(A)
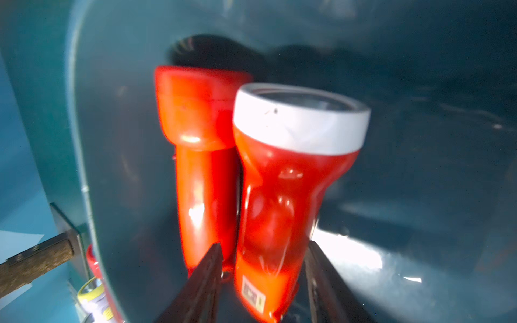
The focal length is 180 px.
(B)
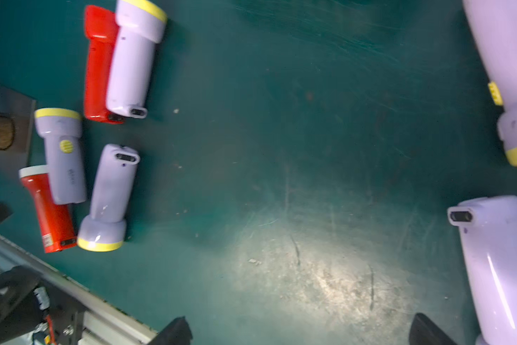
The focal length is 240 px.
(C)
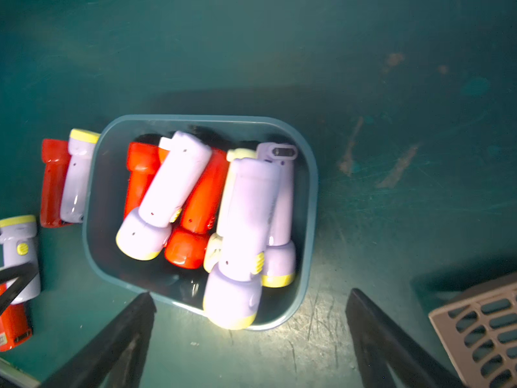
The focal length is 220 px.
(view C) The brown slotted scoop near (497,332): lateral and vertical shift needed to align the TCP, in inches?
right 7.8 inches / down 3.4 inches

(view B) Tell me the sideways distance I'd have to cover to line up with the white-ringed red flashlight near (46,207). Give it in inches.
left 13.6 inches

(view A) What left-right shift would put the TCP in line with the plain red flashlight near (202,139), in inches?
left 1.1 inches

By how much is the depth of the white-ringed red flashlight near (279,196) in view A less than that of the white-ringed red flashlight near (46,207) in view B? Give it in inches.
10.3 inches

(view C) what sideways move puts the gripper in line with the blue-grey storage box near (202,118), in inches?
left 1.7 inches

